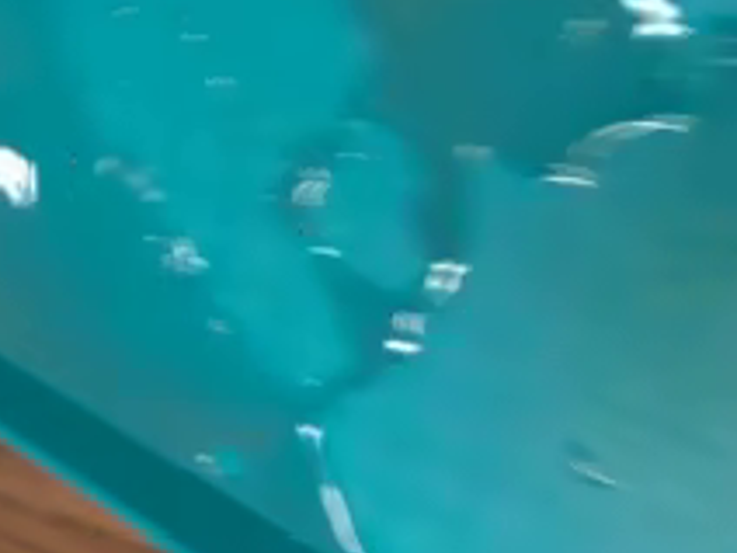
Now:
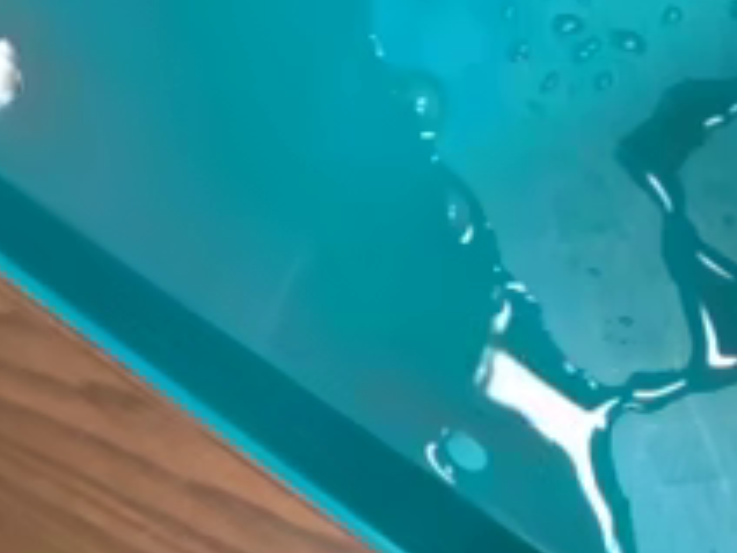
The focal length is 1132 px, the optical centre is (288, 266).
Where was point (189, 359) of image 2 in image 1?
[16, 407]
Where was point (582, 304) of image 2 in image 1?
[276, 327]
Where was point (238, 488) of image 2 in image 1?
[82, 515]
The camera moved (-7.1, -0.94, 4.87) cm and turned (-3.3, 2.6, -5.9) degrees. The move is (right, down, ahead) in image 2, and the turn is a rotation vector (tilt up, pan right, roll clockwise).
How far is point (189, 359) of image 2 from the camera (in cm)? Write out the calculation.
Same point in image 1: (16, 407)
Lens distortion: small
Corrected for the turn = (16, 407) rotated by (3.3, -2.6, 5.9) degrees = (-47, 311)
Shift in x = -47 − 189 = -236 px
Pixels from centre = -47 − 288 = -335 px
Depth = (focal length × move right − pixels from centre × move ahead) ÷ shift = (1132 × (-7.1) − (-335) × 4.87) ÷ (-236) = (-8037.2 − (-1631.45)) ÷ (-236) = -6405.75 ÷ (-236) = 27.1 cm
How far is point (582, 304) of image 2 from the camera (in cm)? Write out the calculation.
Same point in image 1: (276, 327)
Lens distortion: small
Corrected for the turn = (276, 327) rotated by (3.3, -2.6, 5.9) degrees = (222, 258)
Shift in x = 222 − 582 = -360 px
Pixels from centre = 222 − 288 = -66 px
Depth = (focal length × move right − pixels from centre × move ahead) ÷ shift = (1132 × (-7.1) − (-66) × 4.87) ÷ (-360) = (-8037.2 − (-321.42)) ÷ (-360) = -7715.78 ÷ (-360) = 21.4 cm
